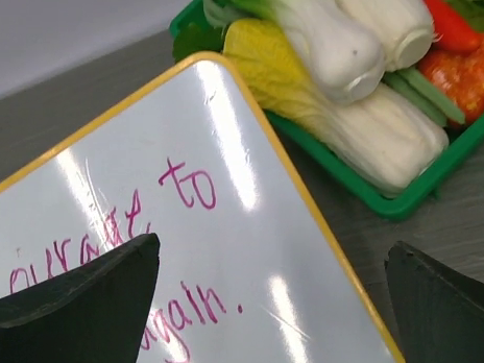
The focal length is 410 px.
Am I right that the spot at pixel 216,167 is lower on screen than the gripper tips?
no
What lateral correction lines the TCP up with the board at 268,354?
left by 0.004 meters
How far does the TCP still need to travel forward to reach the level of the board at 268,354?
approx. 0.018 meters
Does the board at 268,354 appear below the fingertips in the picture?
yes
